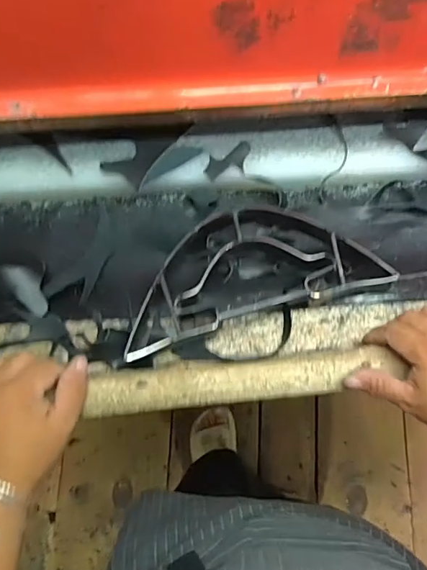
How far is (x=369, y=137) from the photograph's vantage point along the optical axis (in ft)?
1.651

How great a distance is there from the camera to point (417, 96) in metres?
0.461

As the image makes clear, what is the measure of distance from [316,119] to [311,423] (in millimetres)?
976

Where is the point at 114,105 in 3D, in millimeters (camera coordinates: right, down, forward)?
(-95, -176, 468)

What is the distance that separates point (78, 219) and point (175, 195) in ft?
0.349

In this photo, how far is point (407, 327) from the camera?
1.337ft

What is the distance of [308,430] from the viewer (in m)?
1.283

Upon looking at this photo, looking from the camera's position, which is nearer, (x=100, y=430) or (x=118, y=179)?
(x=118, y=179)

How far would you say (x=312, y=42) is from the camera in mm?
418

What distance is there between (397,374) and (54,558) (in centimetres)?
111.5

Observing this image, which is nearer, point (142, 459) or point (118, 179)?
point (118, 179)

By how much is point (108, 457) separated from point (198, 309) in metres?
0.954

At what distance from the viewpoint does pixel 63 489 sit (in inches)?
48.55

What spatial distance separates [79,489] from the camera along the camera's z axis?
1.237 metres

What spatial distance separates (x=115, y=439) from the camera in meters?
1.274

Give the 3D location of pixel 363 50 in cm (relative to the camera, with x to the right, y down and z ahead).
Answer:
(14.1, -22.0, 42.8)

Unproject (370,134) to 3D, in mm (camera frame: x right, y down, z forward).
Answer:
(174, -167, 504)

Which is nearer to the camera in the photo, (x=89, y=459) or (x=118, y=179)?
(x=118, y=179)

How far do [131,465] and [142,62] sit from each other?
1076 mm

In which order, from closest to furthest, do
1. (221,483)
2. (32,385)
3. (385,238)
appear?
1. (32,385)
2. (385,238)
3. (221,483)

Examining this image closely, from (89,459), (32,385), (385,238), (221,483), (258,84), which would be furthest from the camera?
(89,459)

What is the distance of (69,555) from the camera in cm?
119.4

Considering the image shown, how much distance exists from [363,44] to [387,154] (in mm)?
119
